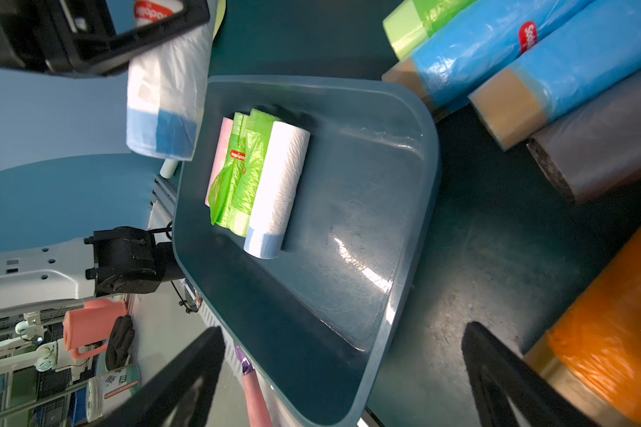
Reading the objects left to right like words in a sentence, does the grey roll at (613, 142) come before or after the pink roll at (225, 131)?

After.

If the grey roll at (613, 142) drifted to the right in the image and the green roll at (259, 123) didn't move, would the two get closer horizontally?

No.

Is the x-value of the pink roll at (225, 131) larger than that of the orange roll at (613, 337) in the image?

No.

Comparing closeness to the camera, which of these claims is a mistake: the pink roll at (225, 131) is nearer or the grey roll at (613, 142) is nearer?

The pink roll is nearer.

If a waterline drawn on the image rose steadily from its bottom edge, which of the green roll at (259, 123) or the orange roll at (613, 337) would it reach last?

The green roll.

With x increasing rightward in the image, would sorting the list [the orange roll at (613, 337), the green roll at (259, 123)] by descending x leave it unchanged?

Yes.

